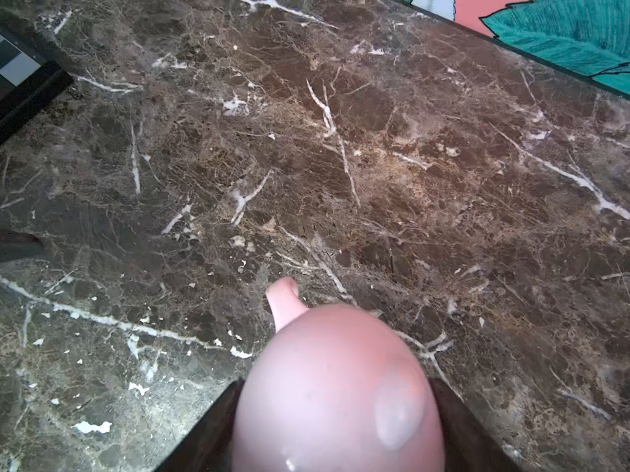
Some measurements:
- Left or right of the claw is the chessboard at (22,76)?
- Left
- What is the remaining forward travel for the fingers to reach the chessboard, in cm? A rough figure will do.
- About 27 cm
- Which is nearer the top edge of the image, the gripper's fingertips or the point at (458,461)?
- The gripper's fingertips
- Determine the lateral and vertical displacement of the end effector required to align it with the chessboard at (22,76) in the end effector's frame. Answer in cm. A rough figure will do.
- Left by 34 cm, then up by 11 cm
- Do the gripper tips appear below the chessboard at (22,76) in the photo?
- Yes
